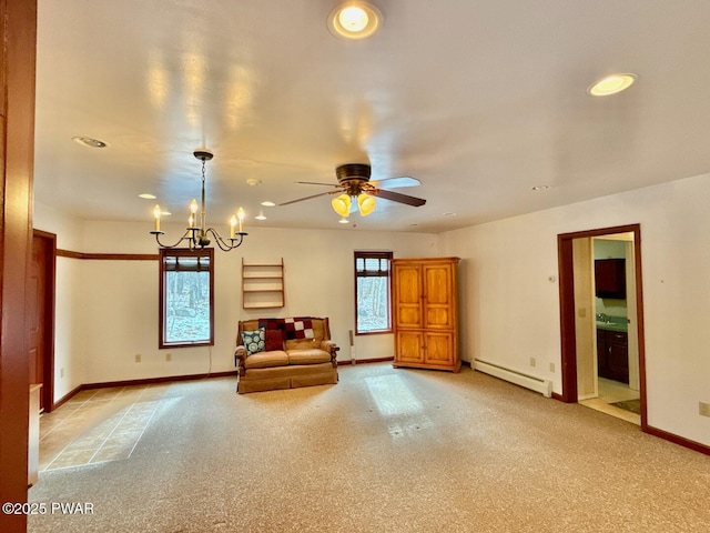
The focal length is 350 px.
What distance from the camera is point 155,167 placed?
8.80 ft

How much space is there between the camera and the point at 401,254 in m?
6.73

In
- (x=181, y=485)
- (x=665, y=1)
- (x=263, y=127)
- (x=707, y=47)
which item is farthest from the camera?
(x=181, y=485)

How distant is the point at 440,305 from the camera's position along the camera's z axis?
5766 millimetres

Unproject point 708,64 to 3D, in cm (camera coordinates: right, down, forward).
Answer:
(149, -85, 146)

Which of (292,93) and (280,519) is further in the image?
(280,519)

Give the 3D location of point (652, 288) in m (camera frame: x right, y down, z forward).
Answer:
(2.94, 0.21, 3.41)

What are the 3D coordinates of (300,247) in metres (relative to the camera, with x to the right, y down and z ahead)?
(-0.97, -0.34, 6.09)

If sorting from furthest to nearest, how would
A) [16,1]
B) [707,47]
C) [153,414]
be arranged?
[153,414]
[707,47]
[16,1]

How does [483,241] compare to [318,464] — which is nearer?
[318,464]

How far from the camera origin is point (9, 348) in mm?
634

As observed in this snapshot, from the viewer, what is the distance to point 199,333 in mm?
5555

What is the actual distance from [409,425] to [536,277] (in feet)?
8.82

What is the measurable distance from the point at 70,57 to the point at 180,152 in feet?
3.32

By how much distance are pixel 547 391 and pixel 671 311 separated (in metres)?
1.75

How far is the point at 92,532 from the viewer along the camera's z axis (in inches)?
84.9

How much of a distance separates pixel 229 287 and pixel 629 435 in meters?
5.42

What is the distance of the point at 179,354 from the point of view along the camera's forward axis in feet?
17.8

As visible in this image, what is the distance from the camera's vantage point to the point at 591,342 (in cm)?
458

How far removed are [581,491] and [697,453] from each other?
1435 millimetres

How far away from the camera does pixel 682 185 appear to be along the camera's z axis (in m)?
3.18

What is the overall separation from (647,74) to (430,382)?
14.5ft

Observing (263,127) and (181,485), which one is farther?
(181,485)
